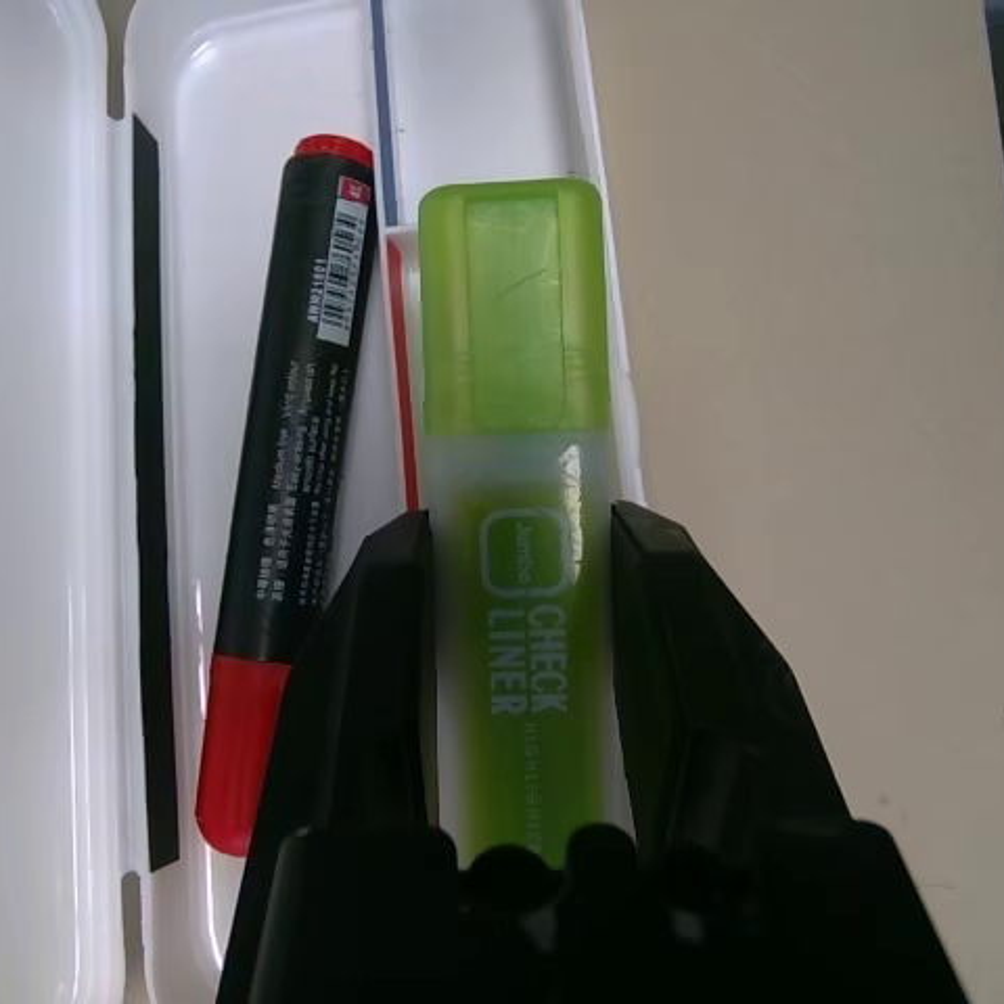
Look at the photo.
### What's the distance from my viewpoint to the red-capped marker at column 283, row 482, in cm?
13.9

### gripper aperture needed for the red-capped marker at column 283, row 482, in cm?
1.7

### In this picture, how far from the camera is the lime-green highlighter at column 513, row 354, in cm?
10.7

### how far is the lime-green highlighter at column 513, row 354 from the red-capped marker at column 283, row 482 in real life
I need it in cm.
5.1

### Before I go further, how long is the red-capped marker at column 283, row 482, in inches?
4.9

